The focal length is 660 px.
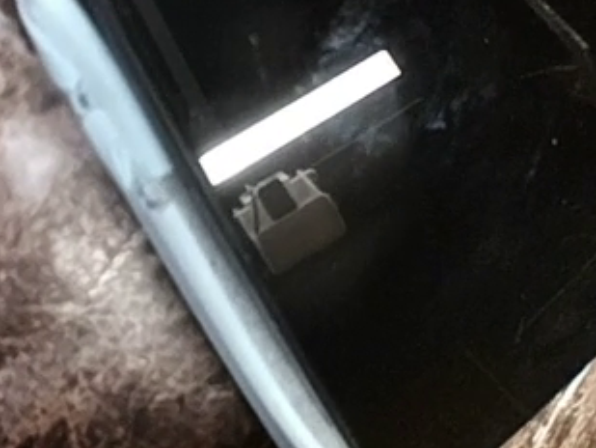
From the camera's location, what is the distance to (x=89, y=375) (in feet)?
0.259

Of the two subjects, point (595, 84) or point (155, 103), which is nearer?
point (155, 103)

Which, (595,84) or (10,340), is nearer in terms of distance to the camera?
(10,340)

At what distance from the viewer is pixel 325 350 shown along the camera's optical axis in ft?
0.281

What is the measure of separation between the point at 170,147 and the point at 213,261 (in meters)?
0.014

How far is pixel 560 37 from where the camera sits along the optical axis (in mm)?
89

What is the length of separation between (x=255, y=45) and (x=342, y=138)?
1.6cm

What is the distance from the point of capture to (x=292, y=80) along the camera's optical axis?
0.232 feet

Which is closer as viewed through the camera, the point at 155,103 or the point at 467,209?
the point at 155,103

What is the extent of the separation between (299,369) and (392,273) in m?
0.018

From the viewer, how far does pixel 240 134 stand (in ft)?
0.228

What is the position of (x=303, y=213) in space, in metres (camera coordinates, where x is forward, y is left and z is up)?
(0.077, -0.001, 0.001)

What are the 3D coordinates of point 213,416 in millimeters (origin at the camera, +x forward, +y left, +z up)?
(92, 12, -28)

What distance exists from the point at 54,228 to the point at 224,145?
22mm

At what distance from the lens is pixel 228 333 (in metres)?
0.078

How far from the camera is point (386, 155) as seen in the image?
8.1 cm

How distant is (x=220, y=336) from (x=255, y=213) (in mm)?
16

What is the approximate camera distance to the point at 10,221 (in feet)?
0.223

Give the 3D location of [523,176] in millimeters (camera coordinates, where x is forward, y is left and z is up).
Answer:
(95, -34, 7)

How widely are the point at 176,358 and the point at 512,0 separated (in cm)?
6.5

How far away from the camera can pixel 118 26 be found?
59 mm
